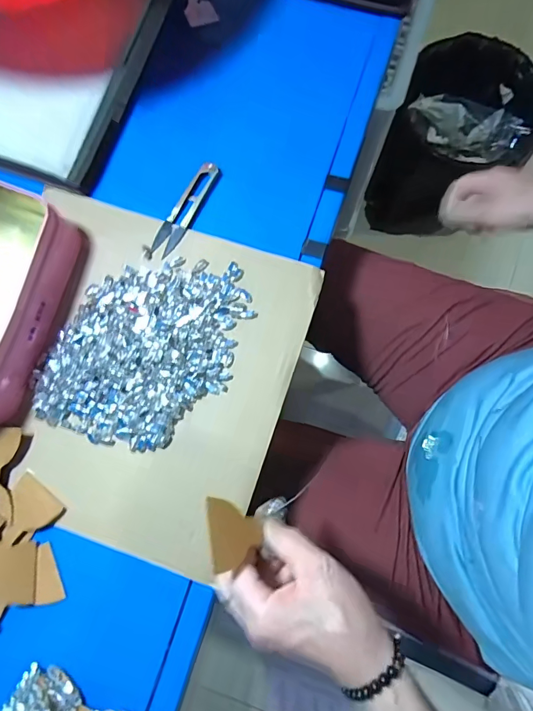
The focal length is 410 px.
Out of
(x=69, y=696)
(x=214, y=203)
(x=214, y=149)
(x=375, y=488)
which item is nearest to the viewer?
(x=69, y=696)

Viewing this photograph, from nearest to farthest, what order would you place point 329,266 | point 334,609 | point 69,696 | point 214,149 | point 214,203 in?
1. point 334,609
2. point 69,696
3. point 329,266
4. point 214,149
5. point 214,203

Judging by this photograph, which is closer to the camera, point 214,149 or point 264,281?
point 264,281

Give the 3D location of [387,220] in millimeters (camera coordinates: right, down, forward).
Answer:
(307, -341, 1036)

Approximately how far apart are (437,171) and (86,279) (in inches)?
31.76

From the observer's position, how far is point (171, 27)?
410mm

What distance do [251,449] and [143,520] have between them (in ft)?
0.36

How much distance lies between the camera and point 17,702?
32.1 centimetres

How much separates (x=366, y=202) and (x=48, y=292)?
847mm

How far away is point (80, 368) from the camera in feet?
1.18

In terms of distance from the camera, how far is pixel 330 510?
423 mm

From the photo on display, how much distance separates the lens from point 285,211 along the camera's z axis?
0.64m

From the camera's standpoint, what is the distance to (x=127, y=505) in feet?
1.16

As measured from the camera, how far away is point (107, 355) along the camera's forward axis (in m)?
0.35

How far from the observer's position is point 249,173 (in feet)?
1.94

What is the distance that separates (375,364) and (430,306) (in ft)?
0.29

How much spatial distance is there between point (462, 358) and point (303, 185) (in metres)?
0.35

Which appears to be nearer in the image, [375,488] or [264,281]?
[264,281]

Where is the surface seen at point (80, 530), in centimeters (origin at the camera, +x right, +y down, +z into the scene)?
(-16.0, 15.0, 35.1)

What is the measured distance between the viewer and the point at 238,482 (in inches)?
14.28

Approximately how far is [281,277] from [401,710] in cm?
31.2

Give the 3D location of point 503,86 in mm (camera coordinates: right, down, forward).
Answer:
(487, -552, 840)

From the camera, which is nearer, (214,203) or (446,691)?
(446,691)
